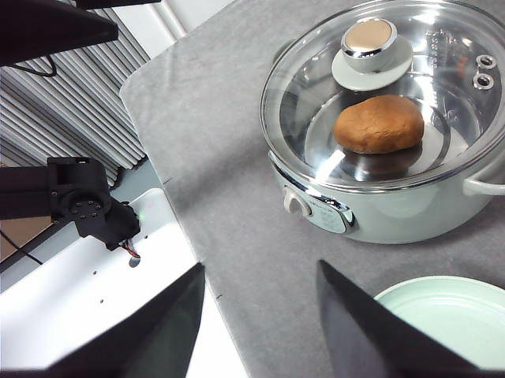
Going by the hand-eye camera, the hand must shift toward the plate @ 450,316 down.
Moving straight along its axis, the tool tip reaches the level of the plate @ 450,316 after 6.7 inches.
With the gripper as reference, the plate @ 450,316 sits to the right.
